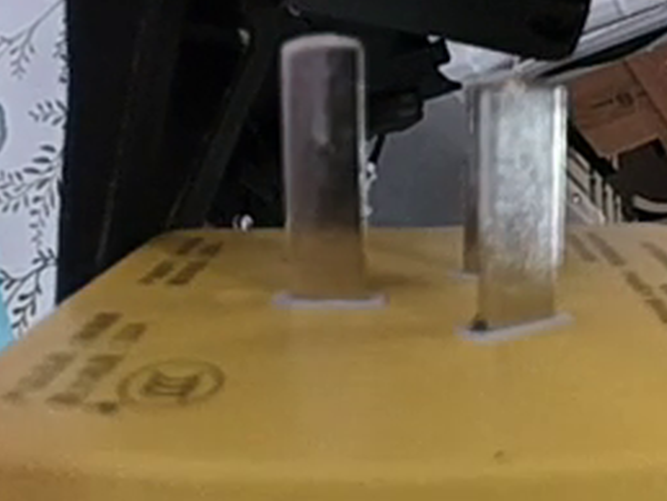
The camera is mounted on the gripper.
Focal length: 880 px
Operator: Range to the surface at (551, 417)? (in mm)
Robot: Roughly 47 millimetres
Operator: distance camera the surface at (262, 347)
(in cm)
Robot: Roughly 5.9 centimetres
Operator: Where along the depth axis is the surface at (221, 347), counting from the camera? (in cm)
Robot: Roughly 6.0 centimetres
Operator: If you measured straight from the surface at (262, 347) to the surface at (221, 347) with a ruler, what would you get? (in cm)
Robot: Roughly 0.3 centimetres
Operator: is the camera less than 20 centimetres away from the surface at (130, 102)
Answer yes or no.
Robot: Yes
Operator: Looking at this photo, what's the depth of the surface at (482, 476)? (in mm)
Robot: Roughly 42 millimetres
